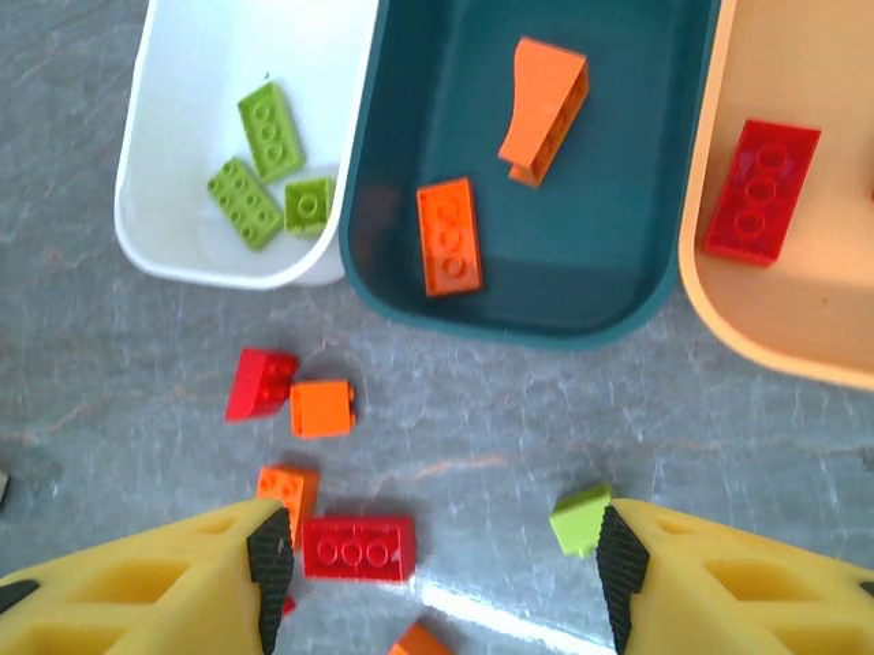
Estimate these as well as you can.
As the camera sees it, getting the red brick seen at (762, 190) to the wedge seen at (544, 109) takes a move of 97 millimetres to the left, 49 millimetres up and 28 millimetres forward.
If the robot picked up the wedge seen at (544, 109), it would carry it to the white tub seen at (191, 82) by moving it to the left in the frame.
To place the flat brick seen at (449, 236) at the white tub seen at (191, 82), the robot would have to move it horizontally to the left in the image.
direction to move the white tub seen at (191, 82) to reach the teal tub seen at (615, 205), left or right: right
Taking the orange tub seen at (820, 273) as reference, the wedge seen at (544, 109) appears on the left side in the photo.
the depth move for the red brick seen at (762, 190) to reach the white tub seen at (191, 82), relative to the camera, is farther
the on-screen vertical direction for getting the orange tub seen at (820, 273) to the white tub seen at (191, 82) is up
